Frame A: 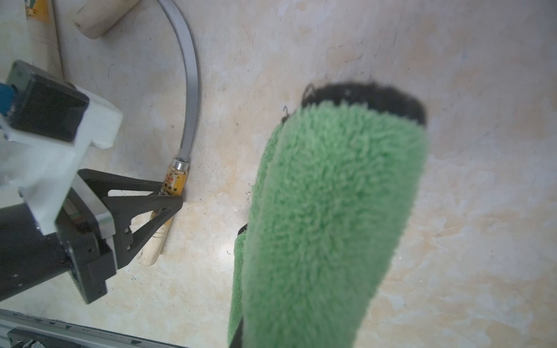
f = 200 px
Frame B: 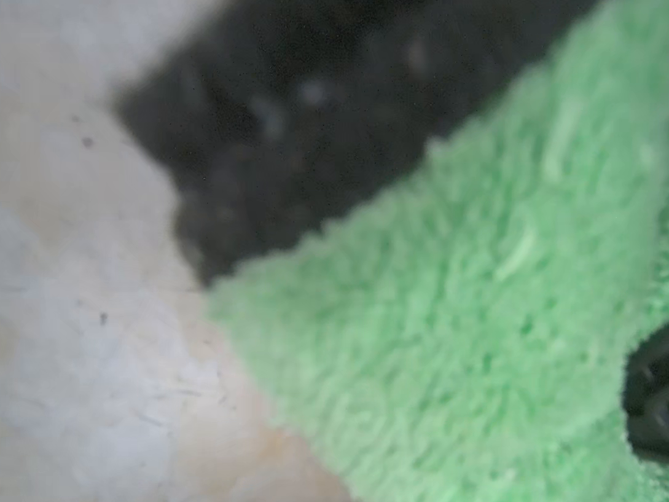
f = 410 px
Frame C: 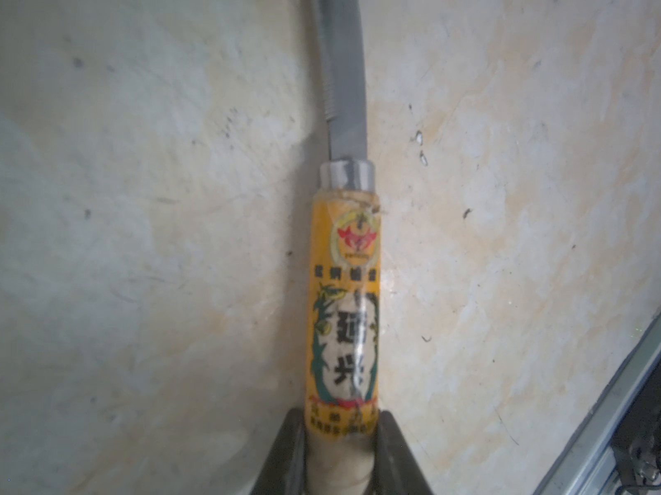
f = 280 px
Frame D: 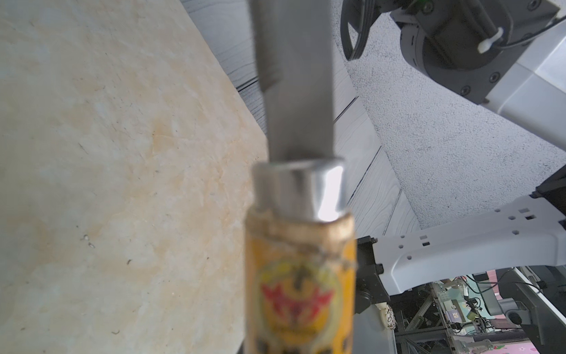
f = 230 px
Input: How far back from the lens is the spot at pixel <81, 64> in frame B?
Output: approx. 3.7 inches
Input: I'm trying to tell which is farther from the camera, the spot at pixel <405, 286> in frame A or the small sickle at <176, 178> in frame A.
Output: the small sickle at <176, 178> in frame A
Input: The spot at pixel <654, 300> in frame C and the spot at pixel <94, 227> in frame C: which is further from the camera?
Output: the spot at pixel <654, 300> in frame C
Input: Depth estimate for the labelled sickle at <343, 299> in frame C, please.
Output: approx. 2.6 inches
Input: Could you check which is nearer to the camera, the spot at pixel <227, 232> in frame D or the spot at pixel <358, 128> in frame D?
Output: the spot at pixel <227, 232> in frame D
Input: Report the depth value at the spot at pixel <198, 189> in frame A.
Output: approx. 9.1 inches
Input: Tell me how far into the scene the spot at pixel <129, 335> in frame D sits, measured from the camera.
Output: approx. 7.0 inches
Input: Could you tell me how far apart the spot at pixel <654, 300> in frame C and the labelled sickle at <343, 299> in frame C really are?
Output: approx. 10.9 inches
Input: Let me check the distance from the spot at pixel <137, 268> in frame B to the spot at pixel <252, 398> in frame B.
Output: approx. 1.2 inches
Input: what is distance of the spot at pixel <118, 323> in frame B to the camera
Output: approx. 3.5 inches
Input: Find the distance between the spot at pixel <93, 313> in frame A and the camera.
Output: approx. 13.2 inches
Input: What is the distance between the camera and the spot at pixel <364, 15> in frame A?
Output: approx. 6.1 inches
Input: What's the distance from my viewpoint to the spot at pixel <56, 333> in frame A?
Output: approx. 14.2 inches
